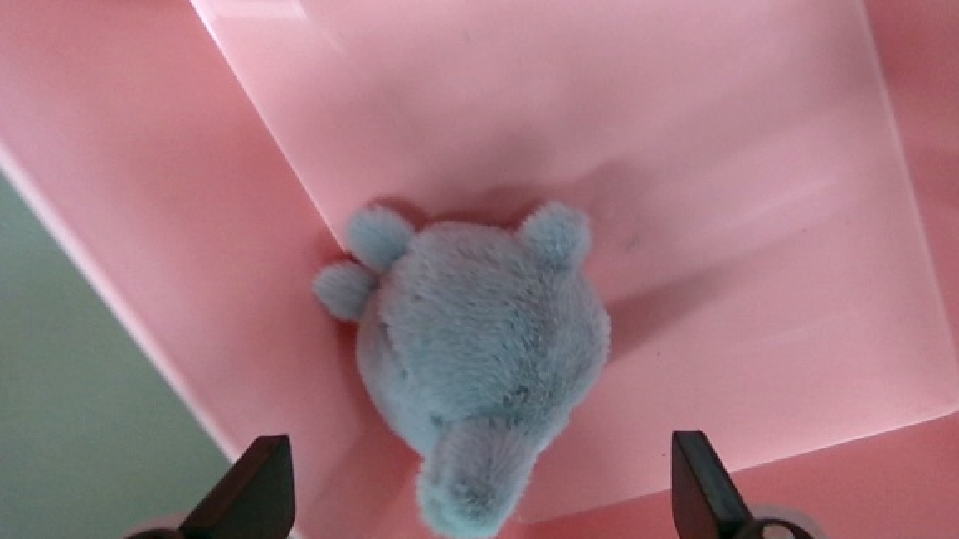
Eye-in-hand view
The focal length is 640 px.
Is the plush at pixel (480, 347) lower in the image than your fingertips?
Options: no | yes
no
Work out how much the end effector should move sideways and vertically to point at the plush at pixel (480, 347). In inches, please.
0.1 inches left; 0.4 inches up.
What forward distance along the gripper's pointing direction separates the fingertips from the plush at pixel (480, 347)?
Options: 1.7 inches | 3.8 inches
1.7 inches
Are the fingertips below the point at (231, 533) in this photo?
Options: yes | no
no
